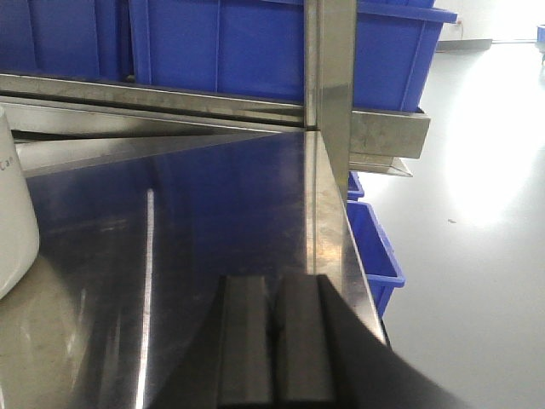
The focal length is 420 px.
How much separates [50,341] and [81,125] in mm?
396

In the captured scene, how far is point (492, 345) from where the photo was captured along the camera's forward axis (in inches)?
43.42

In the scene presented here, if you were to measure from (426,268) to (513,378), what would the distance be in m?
0.408

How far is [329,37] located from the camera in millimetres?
525

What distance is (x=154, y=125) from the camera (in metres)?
0.588

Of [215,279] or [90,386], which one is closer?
[90,386]

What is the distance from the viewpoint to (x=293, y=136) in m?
0.560

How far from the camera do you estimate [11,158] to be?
11.03 inches

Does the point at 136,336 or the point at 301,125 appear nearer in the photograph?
the point at 136,336

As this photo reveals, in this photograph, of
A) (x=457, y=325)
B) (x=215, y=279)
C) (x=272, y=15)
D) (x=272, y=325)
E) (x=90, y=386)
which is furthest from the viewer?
(x=457, y=325)

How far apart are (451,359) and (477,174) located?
3.450 feet

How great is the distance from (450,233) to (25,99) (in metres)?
1.382

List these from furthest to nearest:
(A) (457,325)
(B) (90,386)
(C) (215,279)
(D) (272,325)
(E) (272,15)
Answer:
(A) (457,325) > (E) (272,15) > (C) (215,279) > (B) (90,386) > (D) (272,325)

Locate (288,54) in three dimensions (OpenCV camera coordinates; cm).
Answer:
(2.2, -19.4, 60.6)

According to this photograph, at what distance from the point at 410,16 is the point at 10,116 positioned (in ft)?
1.848

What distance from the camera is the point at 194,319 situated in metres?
0.271

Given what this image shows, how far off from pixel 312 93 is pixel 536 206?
4.784 feet

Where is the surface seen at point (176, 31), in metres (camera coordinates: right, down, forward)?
(-0.136, -0.224, 0.595)

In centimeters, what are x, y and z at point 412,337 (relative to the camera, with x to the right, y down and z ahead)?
(37.5, 40.0, 113.3)

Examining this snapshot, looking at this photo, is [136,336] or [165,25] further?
[165,25]

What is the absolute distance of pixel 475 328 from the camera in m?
1.149

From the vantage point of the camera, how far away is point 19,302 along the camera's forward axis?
11.60 inches

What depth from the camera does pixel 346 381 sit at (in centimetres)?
7.2
